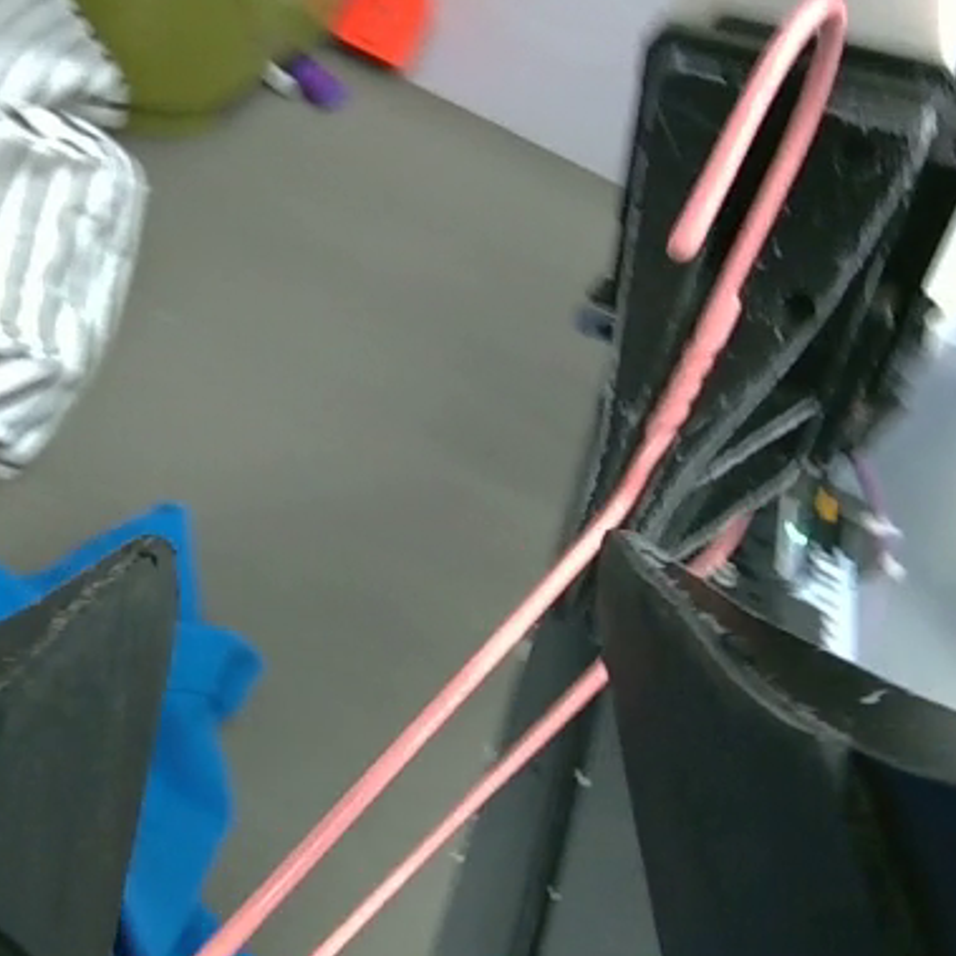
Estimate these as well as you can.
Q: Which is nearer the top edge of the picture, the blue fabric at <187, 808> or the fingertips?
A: the fingertips
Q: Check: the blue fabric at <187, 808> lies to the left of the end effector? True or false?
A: true
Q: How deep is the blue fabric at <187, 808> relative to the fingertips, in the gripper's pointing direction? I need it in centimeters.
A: ~4.2cm
